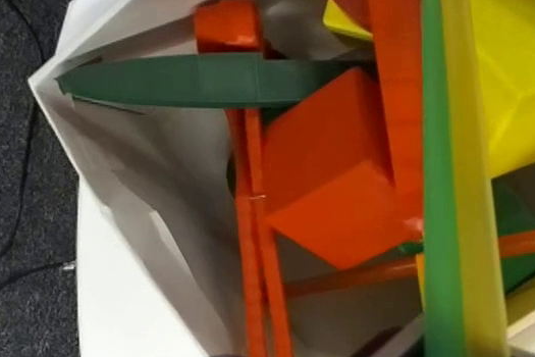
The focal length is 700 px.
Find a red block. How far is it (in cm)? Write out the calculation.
Location: (332, 210)
Edge pixels: (310, 96), (349, 268)
Size in the image = sqrt((349 - 310)^2 + (268 - 96)^2) = 176 px
Physical size ≈ 7.0 cm
Distance = focal length * physical size / size in the image = 700 * 7.0 / 176 = 27.8 cm
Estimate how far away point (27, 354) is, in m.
1.227
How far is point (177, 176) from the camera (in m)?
0.340
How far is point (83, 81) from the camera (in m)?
0.257
